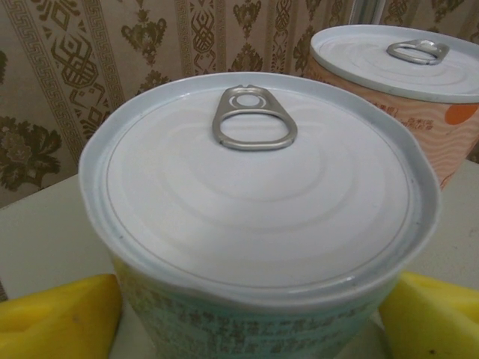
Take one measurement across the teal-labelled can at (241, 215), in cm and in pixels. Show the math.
Actual size ≈ 6.1 cm
Edge pixels: (88, 215), (438, 215)
Size in pixels = 438 - 88 = 350 px
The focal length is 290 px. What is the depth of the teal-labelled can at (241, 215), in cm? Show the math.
Distance = focal length · actual size / size in pixels = 290 · 6.1 / 350 = 5.1 cm
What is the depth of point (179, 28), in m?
0.31
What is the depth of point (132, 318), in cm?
9.4
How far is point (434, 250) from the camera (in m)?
0.12
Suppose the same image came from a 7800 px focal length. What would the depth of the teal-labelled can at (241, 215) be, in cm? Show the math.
Distance = focal length · actual size / size in pixels = 7800 · 6.1 / 350 = 135.9 cm
